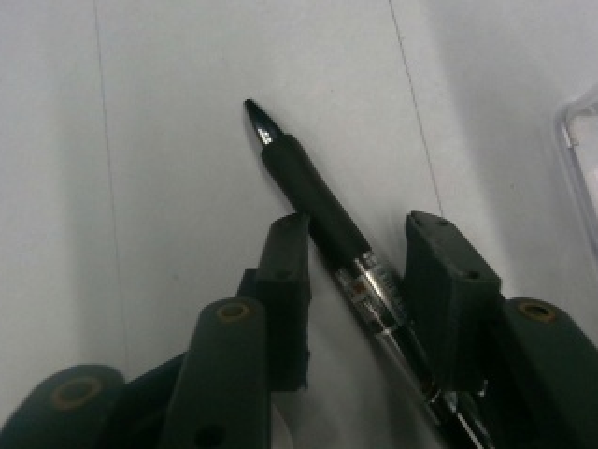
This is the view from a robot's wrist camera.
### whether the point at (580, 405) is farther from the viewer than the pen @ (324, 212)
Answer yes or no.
no

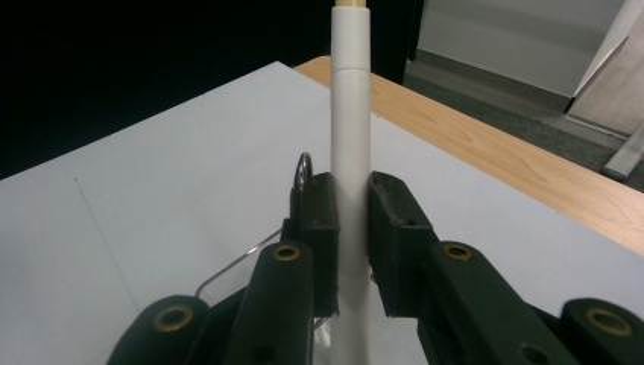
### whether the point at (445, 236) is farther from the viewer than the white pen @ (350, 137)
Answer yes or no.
yes

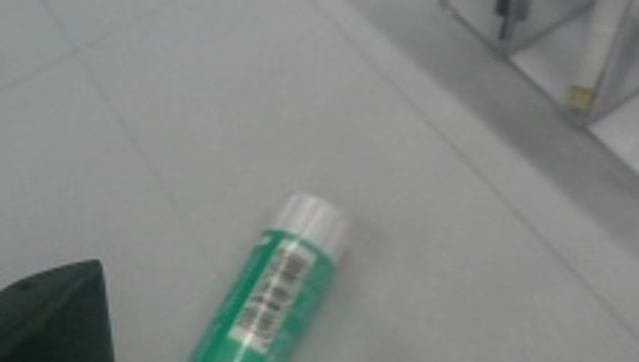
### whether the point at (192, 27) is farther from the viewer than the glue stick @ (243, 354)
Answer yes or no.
yes

